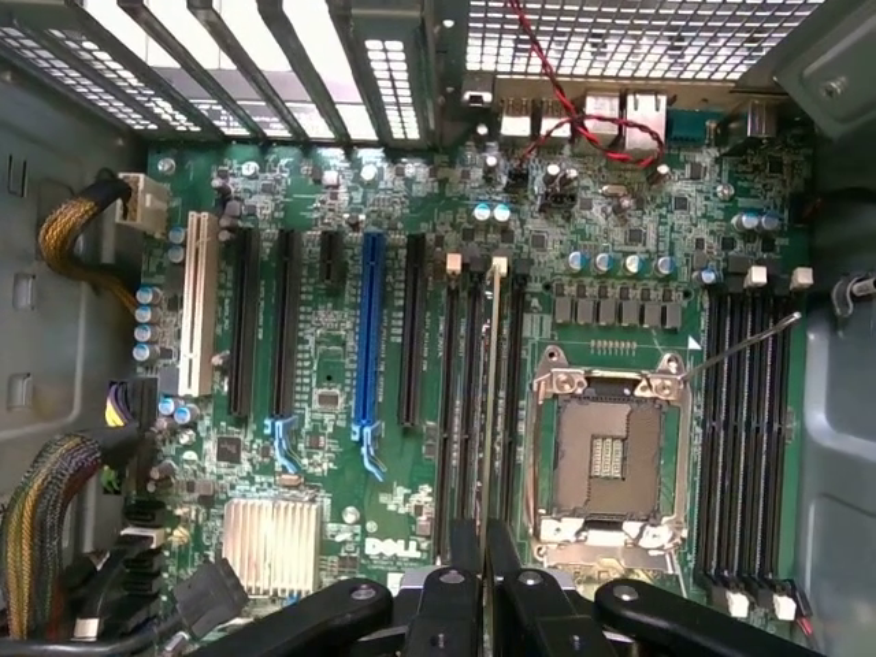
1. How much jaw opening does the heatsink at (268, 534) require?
roughly 4.5 centimetres
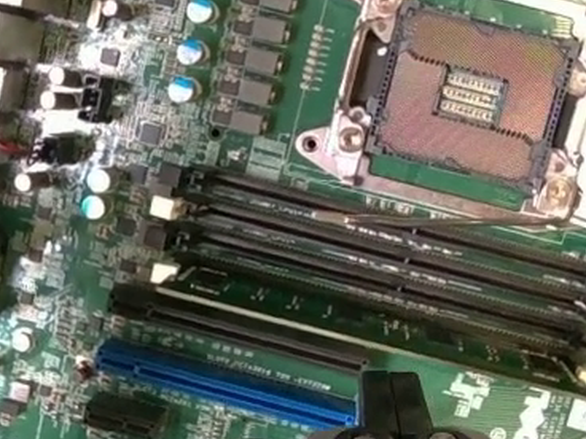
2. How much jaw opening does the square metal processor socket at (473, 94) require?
roughly 5.7 centimetres
